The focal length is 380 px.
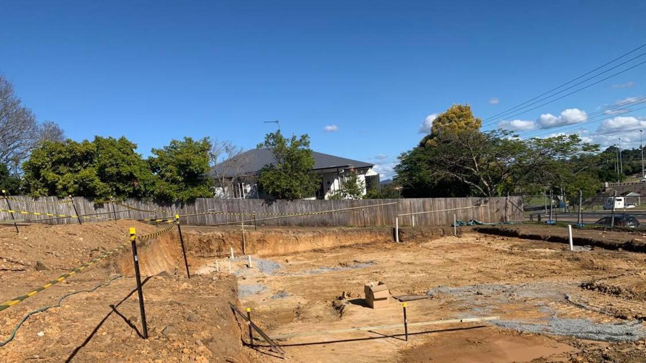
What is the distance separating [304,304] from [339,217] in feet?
46.2

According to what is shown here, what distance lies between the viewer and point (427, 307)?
1053 centimetres

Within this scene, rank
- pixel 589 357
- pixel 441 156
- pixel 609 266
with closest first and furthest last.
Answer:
pixel 589 357
pixel 609 266
pixel 441 156

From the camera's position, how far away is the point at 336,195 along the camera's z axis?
29875 mm

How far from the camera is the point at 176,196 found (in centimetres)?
2345

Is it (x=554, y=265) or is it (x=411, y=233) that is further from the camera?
(x=411, y=233)

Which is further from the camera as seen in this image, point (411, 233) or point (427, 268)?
point (411, 233)

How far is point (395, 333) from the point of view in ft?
28.0

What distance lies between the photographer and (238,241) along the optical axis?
21141mm

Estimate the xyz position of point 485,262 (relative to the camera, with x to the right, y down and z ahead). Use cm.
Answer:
(685, 344, 1614)

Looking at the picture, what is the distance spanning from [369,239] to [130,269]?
47.3 feet

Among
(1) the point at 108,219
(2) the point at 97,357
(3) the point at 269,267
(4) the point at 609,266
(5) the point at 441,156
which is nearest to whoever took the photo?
(2) the point at 97,357

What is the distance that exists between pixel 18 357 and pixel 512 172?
29.7 metres

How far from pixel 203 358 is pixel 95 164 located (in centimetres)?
2119

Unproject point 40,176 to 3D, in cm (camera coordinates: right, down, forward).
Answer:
(-1591, -27, 2155)

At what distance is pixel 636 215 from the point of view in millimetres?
25344

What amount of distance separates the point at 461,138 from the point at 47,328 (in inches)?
1135

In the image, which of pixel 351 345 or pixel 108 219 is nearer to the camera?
pixel 351 345

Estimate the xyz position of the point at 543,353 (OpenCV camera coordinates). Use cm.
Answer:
(418, 326, 724)

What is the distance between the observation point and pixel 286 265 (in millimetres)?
18000

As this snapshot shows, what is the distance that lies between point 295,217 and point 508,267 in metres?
13.9

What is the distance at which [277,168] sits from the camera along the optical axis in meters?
27.1

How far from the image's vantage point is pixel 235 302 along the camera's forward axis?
8.33 m
